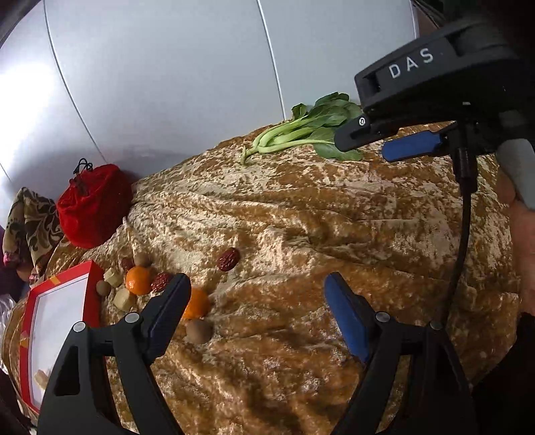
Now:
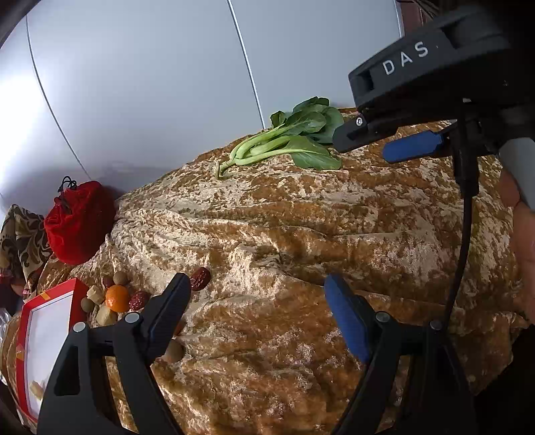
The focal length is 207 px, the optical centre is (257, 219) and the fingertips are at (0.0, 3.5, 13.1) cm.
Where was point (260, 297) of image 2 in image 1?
[295, 274]
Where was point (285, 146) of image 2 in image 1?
[308, 137]
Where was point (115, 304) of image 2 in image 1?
[135, 286]
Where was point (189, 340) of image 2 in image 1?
[219, 320]
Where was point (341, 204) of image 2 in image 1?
[363, 192]
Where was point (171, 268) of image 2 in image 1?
[197, 249]
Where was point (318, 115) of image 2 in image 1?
[340, 110]
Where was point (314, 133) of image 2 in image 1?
[335, 126]
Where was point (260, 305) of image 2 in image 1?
[295, 281]
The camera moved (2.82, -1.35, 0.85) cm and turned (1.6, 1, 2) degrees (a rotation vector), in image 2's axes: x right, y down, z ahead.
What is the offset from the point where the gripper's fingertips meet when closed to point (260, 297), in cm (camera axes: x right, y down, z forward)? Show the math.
In image 1: (295, 274)
Lens distortion: small
Corrected for the turn = (295, 274) rotated by (-1.6, -1, -2) degrees = (294, 279)
Disparity in x = 294 - 260 = 34 px
Pixels from centre = 294 - 257 = 37 px
Depth = (focal length × move right - pixels from centre × move ahead) / disparity = (207 × 2.82 - 37 × 0.85) / 34 = (583.74 - 31.45) / 34 = 552.29 / 34 = 16.2 cm
Right of the camera ≈ 0.3 cm
Down from the camera ≈ 6.5 cm
Offset = (right, down, depth) - fingertips = (0.3, 6.5, 16.2) - (0.0, 3.5, 13.1) = (0.3, 3.0, 3.1) cm
If I closed now, would that point be between the fingertips? no
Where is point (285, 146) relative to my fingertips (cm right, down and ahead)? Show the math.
In image 1: (308, 137)
Lens distortion: too large to triangulate
Depth by eye ≈ 29.8 cm
Right of the camera ≈ 4.2 cm
Down from the camera ≈ -11.1 cm
Offset = (right, down, depth) - fingertips = (4.2, -11.1, 29.8) - (0.0, 3.5, 13.1) = (4.2, -14.6, 16.7) cm
If I closed now, would that point be between the fingertips? no
